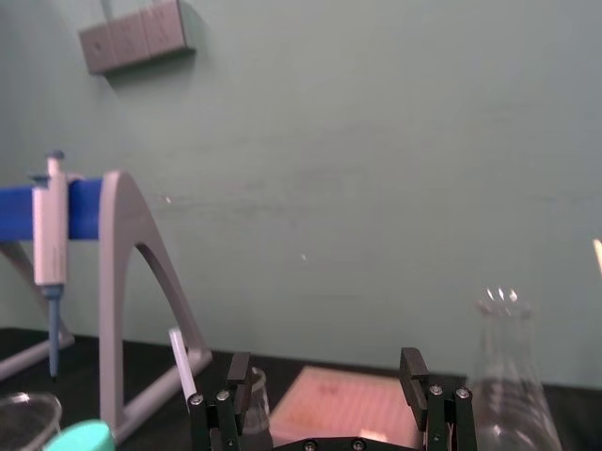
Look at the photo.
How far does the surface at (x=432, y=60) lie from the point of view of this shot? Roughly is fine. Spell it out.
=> Fifty-eight centimetres.
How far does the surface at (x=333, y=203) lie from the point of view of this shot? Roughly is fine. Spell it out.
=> Sixty-nine centimetres.
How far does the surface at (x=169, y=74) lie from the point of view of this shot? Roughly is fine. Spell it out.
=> Seventy-five centimetres.
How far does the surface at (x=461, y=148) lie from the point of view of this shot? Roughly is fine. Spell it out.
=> Fifty-nine centimetres.
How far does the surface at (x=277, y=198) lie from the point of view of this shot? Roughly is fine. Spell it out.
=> Seventy-three centimetres.
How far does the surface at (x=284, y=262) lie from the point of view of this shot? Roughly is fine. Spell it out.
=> Seventy-six centimetres.
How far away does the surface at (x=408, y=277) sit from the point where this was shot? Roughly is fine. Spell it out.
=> Sixty-eight centimetres.
